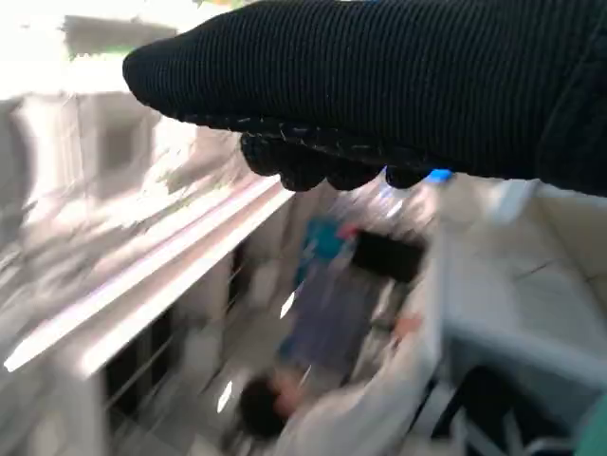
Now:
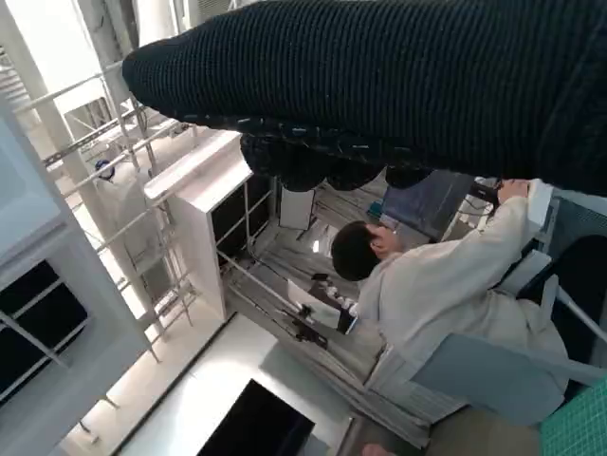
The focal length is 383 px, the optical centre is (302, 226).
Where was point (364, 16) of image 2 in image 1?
on the gripper
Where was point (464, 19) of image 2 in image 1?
on the gripper
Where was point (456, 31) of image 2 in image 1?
on the gripper
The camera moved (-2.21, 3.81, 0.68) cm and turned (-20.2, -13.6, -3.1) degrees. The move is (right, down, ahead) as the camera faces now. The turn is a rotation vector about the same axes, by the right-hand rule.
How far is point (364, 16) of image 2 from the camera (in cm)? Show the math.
Match in image 1: it moves with the camera, so can't triangulate
Depth ≈ 6.2 cm
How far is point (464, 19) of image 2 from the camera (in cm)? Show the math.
Match in image 1: it moves with the camera, so can't triangulate
Depth ≈ 5.6 cm
